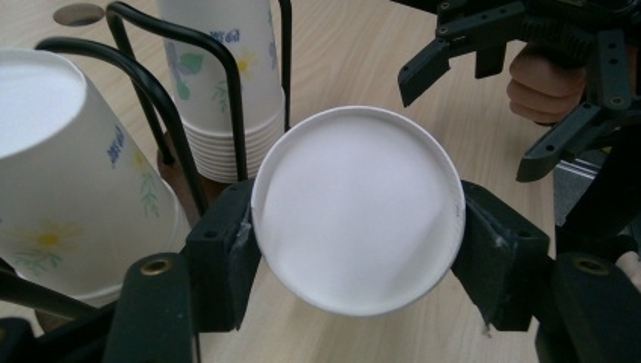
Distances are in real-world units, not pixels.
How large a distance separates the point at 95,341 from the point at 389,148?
3.00 inches

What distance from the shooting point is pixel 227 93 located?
0.577 ft

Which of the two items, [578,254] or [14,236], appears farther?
[14,236]

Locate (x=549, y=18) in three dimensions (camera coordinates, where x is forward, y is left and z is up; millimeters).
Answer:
(183, -129, 92)

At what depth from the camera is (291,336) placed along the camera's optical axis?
0.634 ft

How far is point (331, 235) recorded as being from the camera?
0.280ft

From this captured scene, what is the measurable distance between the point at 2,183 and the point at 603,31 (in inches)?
9.95

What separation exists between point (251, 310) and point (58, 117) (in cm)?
14.7

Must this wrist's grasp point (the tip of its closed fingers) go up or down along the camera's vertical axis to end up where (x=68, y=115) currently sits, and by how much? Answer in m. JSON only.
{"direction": "up", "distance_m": 0.027}

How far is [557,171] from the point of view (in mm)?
1183

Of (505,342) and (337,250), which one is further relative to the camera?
(505,342)

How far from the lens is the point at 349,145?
87 mm

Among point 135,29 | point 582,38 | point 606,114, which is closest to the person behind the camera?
point 606,114

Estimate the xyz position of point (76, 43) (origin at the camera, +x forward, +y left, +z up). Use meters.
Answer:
(0.129, 0.097, 0.055)

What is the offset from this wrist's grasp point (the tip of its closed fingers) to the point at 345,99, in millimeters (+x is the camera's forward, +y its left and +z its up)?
(212, -15, 89)

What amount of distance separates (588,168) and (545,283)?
1.49 meters

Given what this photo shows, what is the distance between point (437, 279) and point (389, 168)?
0.03 metres

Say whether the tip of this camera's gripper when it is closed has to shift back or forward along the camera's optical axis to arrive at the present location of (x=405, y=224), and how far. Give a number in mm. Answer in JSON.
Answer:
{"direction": "back", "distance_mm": 29}

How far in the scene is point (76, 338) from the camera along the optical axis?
0.06m

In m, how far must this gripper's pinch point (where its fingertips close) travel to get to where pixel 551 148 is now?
0.10

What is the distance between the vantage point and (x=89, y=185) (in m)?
0.11

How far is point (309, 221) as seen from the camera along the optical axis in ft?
0.28

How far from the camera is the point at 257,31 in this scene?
0.16 m

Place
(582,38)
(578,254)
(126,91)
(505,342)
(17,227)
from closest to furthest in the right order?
(578,254) < (17,227) < (582,38) < (505,342) < (126,91)

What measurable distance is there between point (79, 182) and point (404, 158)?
4.02 inches

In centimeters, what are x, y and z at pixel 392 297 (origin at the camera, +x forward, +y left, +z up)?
(8.2, -1.8, -2.9)

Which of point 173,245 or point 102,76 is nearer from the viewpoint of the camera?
point 173,245
